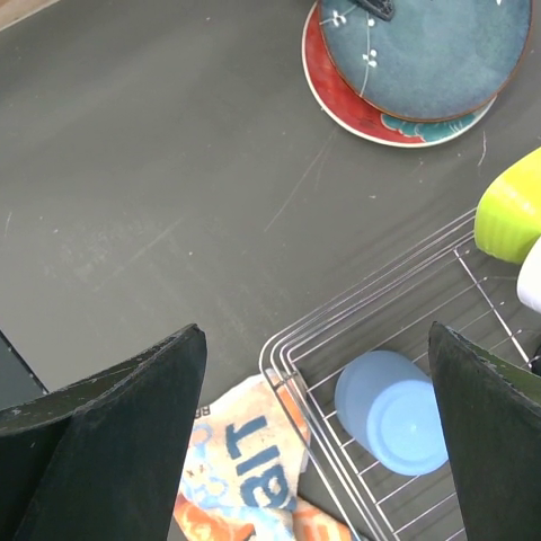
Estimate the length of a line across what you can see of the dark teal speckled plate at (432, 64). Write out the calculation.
Actual size ≈ 19.2 cm
Edges: (333, 60), (519, 60)
Size in the image = 519 - 333 = 186 px
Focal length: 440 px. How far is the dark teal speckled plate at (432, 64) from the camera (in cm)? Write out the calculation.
Distance from the camera = focal length * actual size / size in the image = 440 * 19.2 / 186 = 45.4 cm
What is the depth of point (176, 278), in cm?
44.7
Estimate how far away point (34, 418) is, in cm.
7.3
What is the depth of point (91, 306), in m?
0.441
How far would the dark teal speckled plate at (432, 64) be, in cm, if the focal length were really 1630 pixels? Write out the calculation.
Distance from the camera = focal length * actual size / size in the image = 1630 * 19.2 / 186 = 168.3 cm
